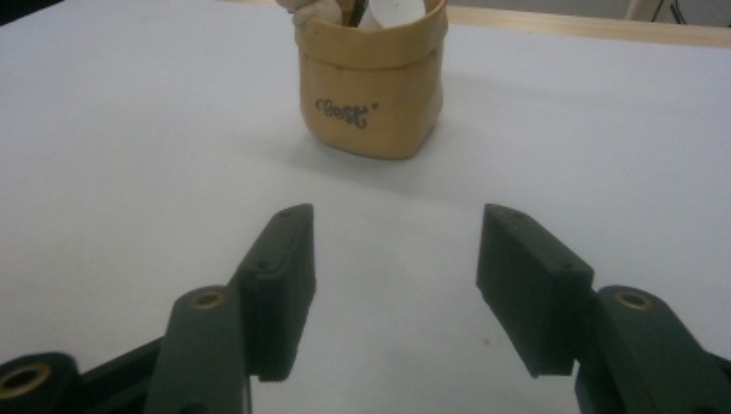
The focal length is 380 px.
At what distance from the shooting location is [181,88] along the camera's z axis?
0.307m

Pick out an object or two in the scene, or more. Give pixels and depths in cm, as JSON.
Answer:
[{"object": "small tan pouch", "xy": [371, 78], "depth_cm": 18.0}]

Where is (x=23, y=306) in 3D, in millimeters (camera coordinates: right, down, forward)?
(-161, 47, 176)

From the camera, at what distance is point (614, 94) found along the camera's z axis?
24.7 centimetres

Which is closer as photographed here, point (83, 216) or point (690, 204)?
point (690, 204)

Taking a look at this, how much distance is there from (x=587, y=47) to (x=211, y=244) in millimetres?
309

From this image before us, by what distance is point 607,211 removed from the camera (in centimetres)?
18.2

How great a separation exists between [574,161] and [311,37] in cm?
15.6

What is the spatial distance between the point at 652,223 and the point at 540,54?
6.84 inches

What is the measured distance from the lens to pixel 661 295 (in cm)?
15.0

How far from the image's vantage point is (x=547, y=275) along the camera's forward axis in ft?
0.231

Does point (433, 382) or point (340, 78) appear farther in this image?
point (340, 78)

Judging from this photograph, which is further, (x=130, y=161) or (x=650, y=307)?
(x=130, y=161)

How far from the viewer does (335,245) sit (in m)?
0.183

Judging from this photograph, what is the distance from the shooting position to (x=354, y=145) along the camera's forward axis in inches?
8.50

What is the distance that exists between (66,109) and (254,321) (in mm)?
338

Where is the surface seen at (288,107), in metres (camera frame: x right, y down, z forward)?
(-0.055, -0.072, 0.271)

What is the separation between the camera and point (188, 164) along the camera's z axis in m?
0.237
